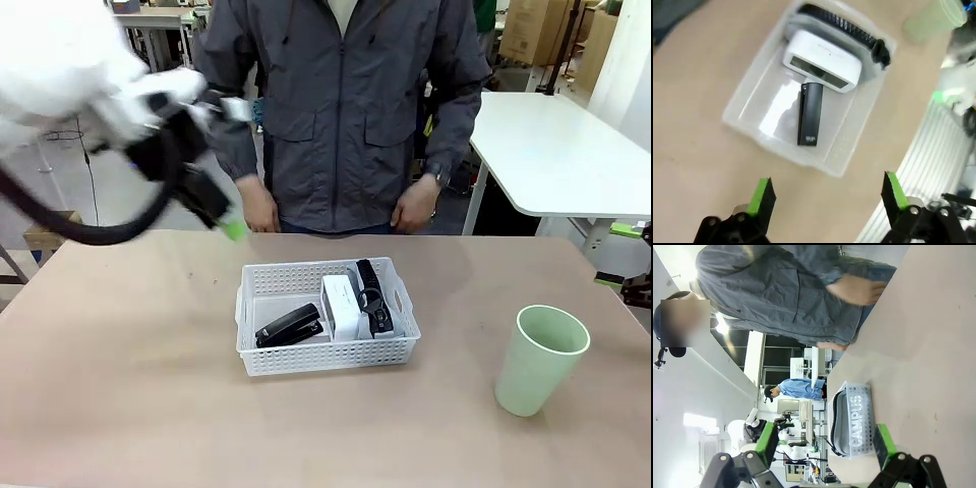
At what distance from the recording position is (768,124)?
1.200ft

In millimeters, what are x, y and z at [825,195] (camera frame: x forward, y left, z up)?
(390, -24, -151)

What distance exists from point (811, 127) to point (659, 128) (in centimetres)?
29.9

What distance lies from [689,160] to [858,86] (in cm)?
37.0

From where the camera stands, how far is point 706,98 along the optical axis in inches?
13.23

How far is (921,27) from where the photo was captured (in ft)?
1.28

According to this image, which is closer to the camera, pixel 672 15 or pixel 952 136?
pixel 672 15

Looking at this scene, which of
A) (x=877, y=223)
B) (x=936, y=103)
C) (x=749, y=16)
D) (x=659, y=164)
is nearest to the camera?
(x=659, y=164)

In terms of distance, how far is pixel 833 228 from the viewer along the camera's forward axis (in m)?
0.39

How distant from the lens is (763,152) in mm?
362

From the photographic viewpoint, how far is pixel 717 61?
13.50 inches

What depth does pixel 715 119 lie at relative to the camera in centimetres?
34.0

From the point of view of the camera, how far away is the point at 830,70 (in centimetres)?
32.5

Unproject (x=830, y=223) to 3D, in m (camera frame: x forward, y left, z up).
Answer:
(0.388, -0.033, -0.216)

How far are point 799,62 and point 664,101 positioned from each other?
275mm

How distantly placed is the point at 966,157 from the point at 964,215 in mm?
266

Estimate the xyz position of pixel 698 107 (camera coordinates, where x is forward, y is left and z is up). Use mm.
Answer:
(331, 218, 26)

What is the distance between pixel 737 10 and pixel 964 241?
46.9cm

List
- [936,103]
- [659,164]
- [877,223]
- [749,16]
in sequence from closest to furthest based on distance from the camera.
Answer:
[659,164] < [749,16] < [877,223] < [936,103]

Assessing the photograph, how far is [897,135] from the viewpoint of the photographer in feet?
1.45

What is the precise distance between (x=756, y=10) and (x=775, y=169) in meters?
0.33

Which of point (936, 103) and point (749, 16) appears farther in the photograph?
point (936, 103)
